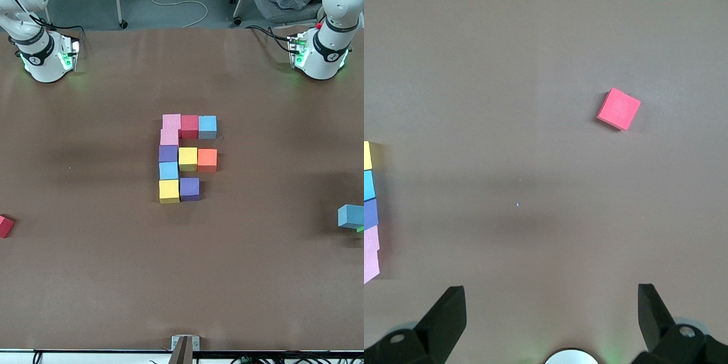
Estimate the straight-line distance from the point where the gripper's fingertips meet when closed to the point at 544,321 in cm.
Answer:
60.0

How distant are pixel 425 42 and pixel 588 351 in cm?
78.1

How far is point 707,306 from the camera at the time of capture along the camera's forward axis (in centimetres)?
65.3

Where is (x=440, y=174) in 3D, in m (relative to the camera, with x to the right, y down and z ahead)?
(-0.227, -0.017, 0.659)

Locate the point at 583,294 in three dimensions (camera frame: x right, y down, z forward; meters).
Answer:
(0.088, 0.263, 0.676)

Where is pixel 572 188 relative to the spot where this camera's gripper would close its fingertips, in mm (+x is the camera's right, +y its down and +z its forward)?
(54, -46, 473)

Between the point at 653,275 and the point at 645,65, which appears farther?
the point at 653,275

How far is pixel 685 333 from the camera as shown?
0.098 m

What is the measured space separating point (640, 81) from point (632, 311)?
518 mm

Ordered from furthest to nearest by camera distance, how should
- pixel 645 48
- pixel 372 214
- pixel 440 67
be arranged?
1. pixel 372 214
2. pixel 440 67
3. pixel 645 48

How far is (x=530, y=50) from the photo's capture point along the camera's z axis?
597 millimetres

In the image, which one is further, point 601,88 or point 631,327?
point 631,327

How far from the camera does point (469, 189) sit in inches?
25.93

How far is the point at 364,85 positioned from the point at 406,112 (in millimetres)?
99

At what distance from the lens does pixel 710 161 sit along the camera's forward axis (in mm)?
598

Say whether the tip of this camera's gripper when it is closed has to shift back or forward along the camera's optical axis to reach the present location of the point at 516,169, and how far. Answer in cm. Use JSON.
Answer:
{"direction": "forward", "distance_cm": 47.8}

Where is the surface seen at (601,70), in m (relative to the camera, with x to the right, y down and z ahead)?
(0.114, -0.226, 0.590)

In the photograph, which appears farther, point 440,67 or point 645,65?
point 440,67

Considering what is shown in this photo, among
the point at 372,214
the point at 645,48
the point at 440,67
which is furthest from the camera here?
the point at 372,214

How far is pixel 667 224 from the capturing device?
24.79 inches

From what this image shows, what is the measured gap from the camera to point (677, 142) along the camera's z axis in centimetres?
59.9

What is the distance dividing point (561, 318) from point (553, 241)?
195mm

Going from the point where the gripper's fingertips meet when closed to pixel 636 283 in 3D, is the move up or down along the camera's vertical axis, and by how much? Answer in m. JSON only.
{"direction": "down", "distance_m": 0.174}

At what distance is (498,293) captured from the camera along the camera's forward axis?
27.40 inches

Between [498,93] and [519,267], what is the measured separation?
0.387 m

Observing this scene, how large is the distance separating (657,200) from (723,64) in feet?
1.011

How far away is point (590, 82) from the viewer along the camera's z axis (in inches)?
23.46
